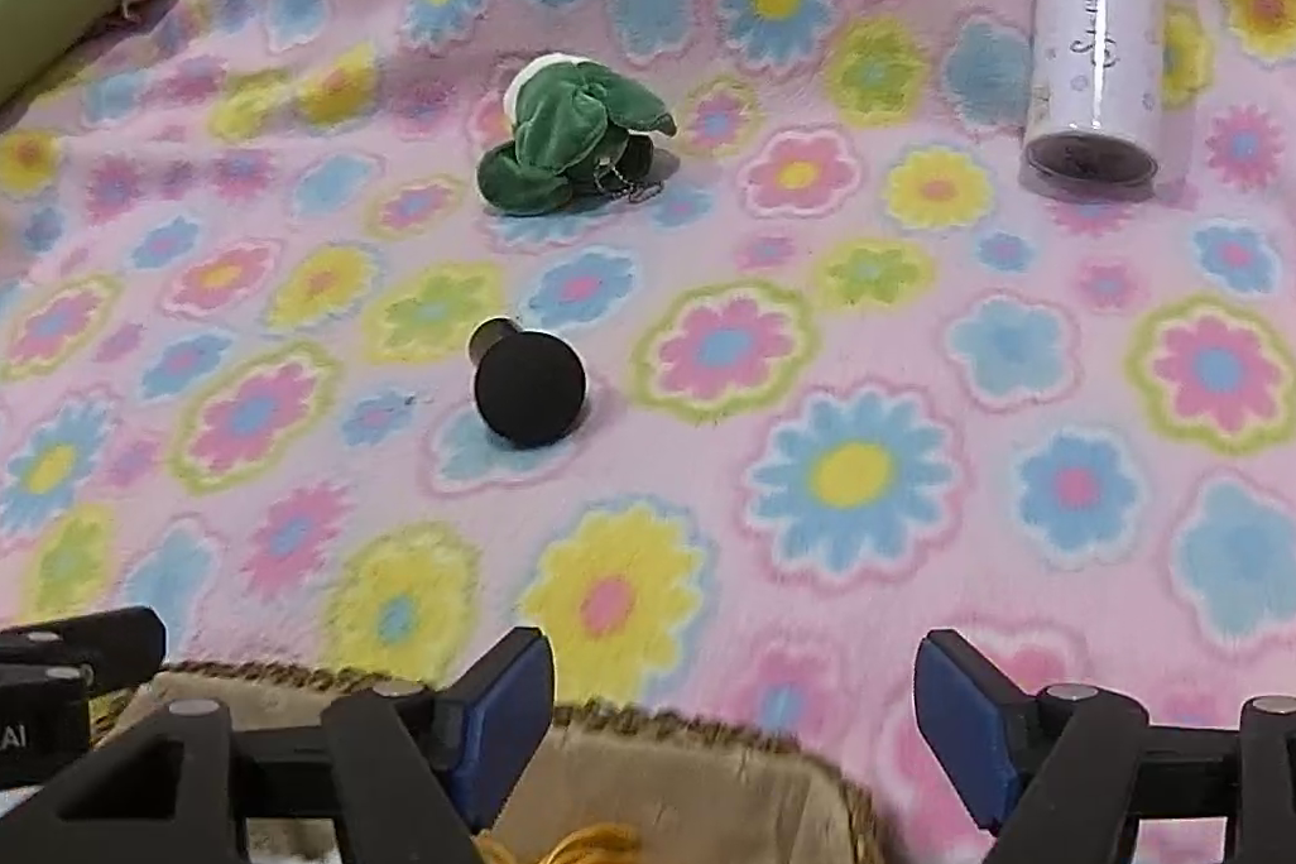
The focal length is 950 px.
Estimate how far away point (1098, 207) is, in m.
0.393
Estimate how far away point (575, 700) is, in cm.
25.0
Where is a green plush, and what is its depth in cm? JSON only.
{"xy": [577, 118], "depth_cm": 40.6}
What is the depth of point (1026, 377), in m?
0.318
